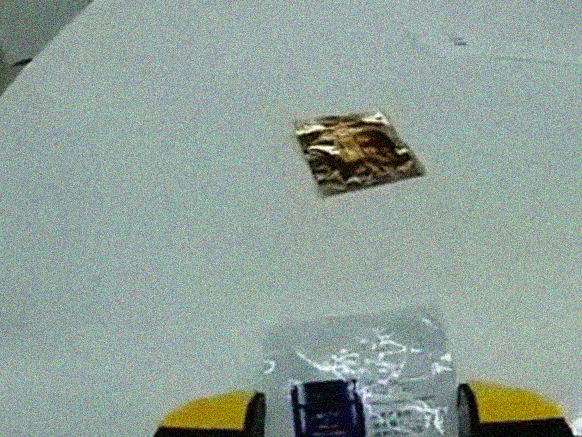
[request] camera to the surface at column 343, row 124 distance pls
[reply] 26.0cm
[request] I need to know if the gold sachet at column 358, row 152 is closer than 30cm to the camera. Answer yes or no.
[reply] Yes
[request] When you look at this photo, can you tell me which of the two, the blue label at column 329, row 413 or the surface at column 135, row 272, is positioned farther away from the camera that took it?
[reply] The surface at column 135, row 272
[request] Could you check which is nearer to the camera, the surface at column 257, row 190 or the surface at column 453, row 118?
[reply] The surface at column 257, row 190
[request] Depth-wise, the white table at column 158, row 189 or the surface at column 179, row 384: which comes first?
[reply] The surface at column 179, row 384
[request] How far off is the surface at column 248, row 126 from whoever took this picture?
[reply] 26.5cm
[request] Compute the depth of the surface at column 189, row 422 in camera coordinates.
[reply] 8.7cm
